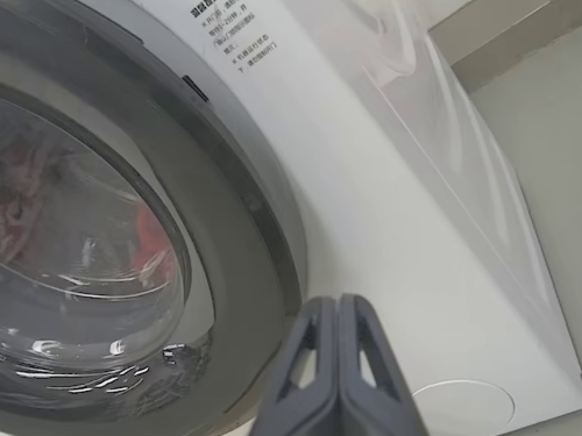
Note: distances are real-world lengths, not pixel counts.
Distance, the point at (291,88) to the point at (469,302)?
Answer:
212 mm
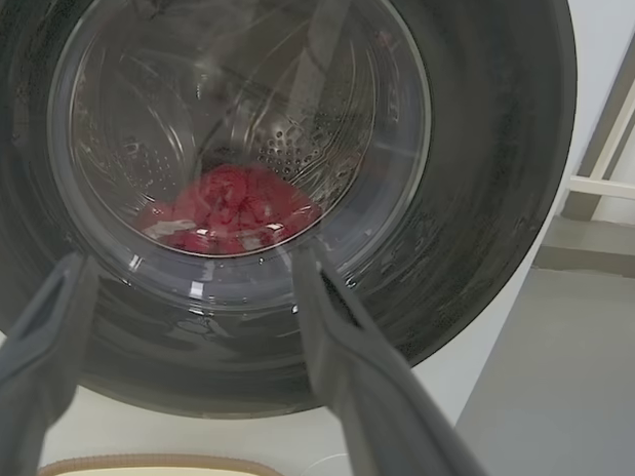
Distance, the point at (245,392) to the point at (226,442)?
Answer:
120 mm
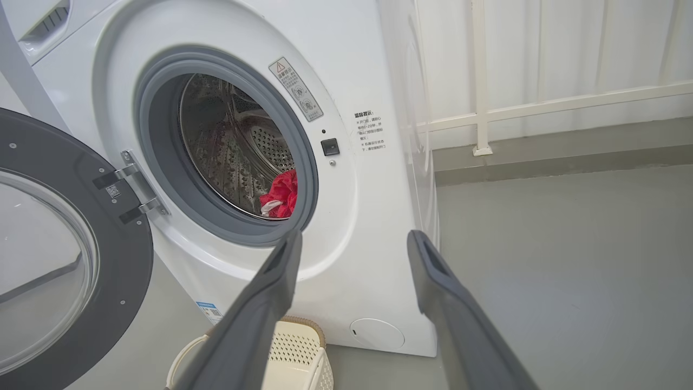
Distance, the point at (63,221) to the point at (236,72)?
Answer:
348 mm
